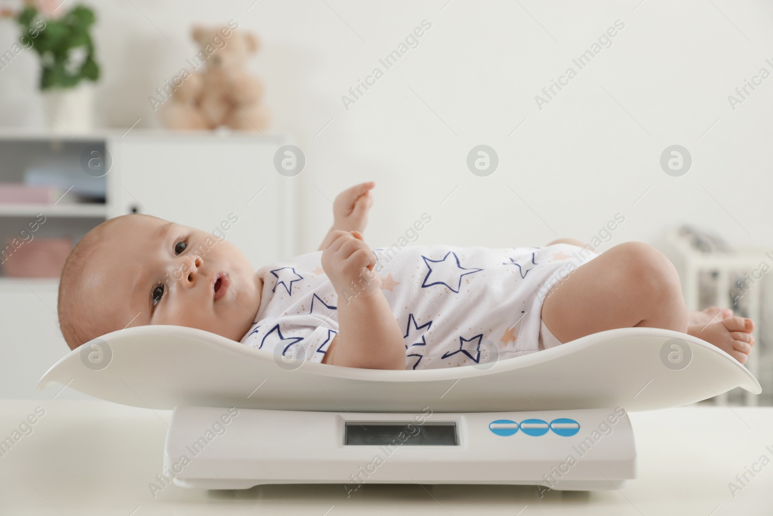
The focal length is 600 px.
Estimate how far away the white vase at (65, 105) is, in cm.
234.6
